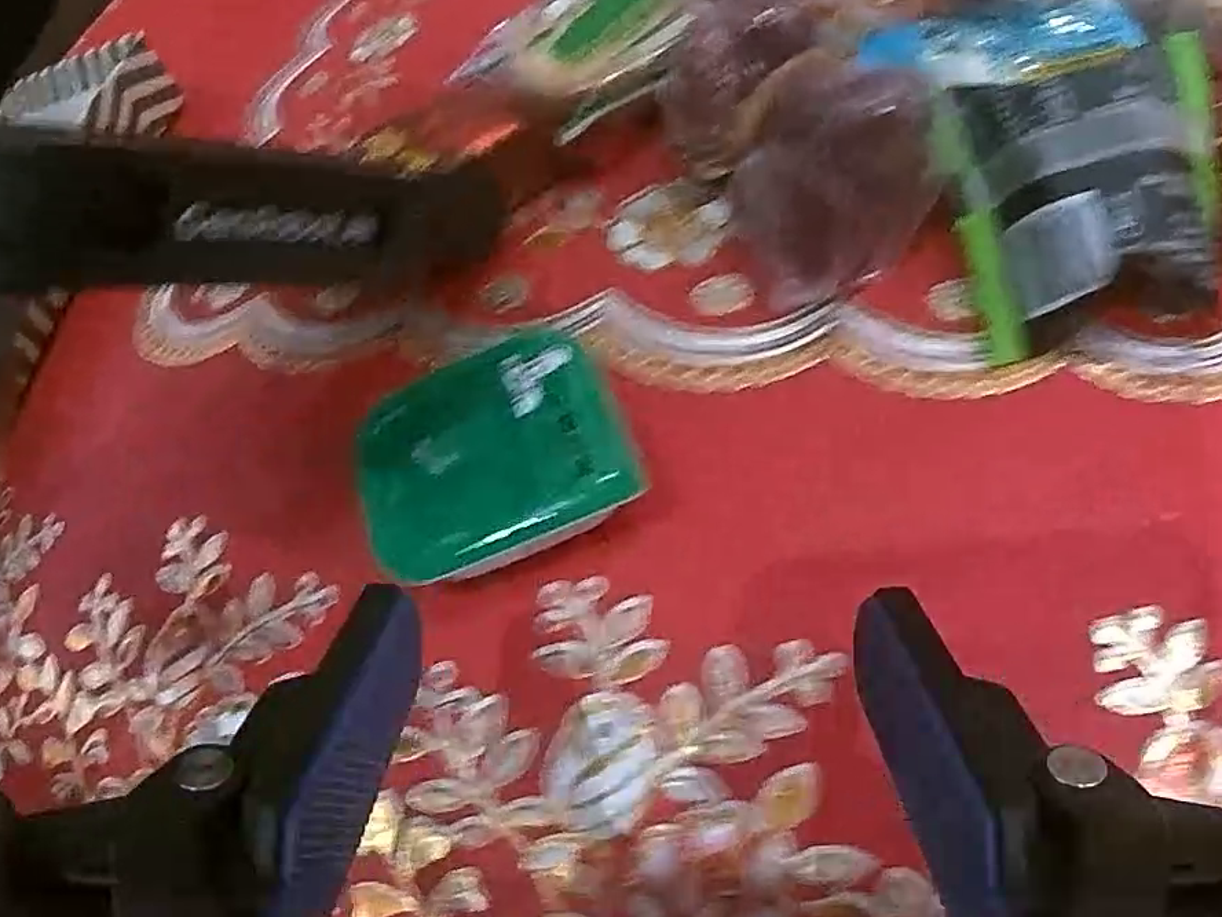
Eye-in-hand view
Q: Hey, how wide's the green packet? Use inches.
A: 2.2 inches
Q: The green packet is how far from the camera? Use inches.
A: 6.2 inches
